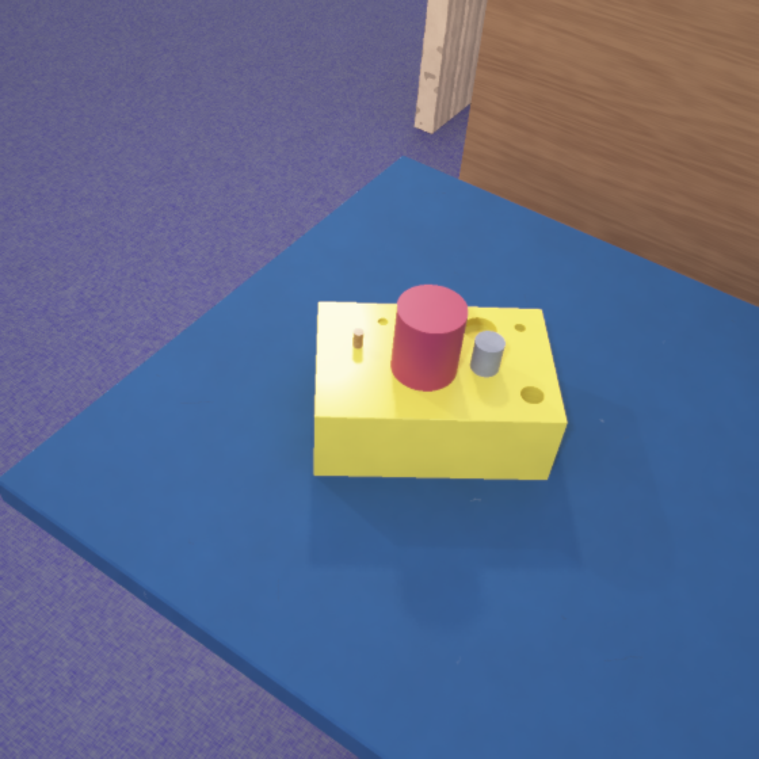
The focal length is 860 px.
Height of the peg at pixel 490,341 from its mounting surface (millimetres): 27 millimeters
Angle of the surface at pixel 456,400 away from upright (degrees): 90°
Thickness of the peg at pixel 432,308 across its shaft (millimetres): 52 millimeters
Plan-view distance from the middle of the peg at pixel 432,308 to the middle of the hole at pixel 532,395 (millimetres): 86 millimeters
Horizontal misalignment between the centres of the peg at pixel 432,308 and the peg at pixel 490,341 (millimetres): 48 millimeters
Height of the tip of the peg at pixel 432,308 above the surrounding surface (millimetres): 61 millimeters
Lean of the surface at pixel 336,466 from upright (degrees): 0°
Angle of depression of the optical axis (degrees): 47°
